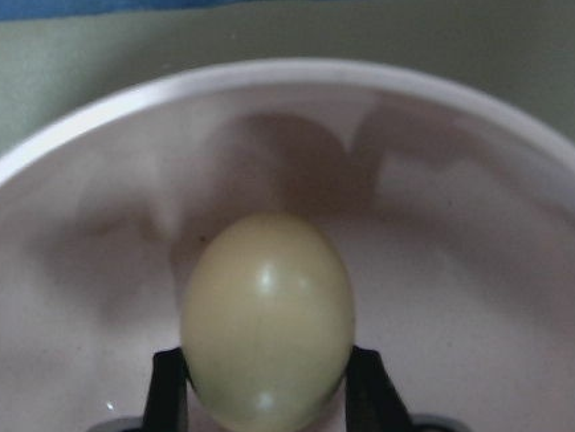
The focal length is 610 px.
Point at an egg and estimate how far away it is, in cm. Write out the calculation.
Location: (268, 312)
Endpoints: (180, 326), (353, 326)
Size in the image = 353 − 180 = 173 px
Real size ≈ 3.8 cm
Distance = focal length × real size / size in the image = 610 × 3.8 / 173 = 13.4 cm
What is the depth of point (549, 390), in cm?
13.8
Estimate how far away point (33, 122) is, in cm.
15.9
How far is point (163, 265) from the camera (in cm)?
16.3
